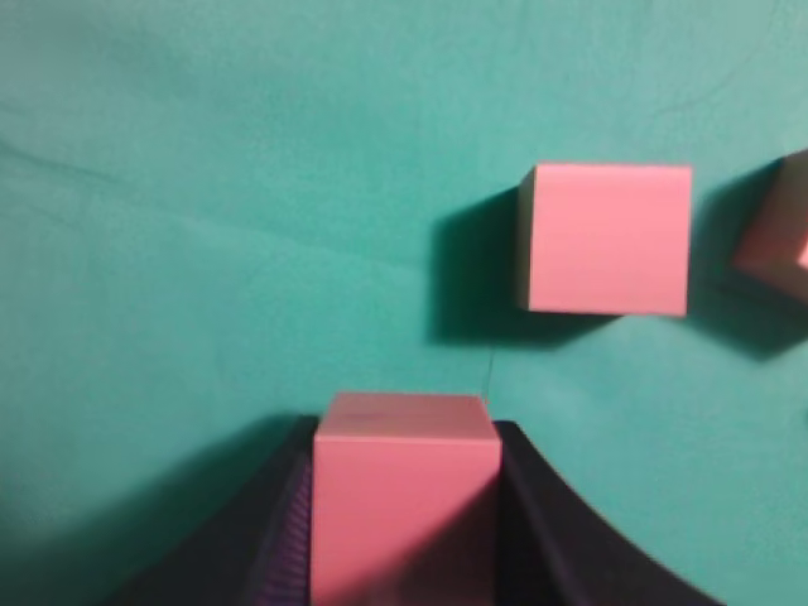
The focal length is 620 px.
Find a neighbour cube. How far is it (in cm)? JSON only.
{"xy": [609, 235], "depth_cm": 12.8}
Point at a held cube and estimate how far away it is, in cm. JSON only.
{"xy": [402, 494], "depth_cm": 9.8}
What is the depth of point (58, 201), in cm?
16.8
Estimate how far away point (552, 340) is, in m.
0.157
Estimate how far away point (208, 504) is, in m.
0.164
